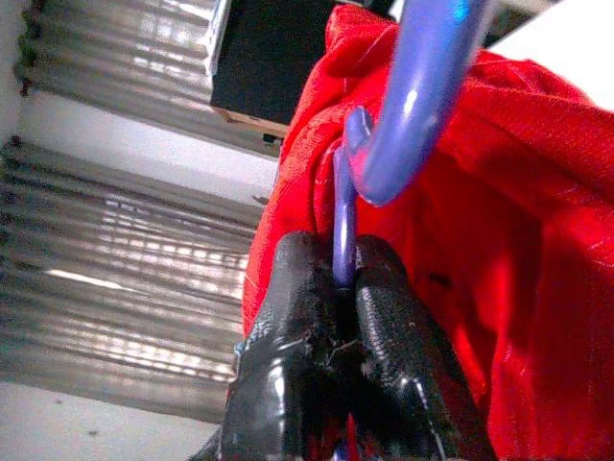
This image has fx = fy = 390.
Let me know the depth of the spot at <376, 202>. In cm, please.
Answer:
5.7 centimetres.
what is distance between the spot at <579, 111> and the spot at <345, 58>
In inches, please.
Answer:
2.4 inches.
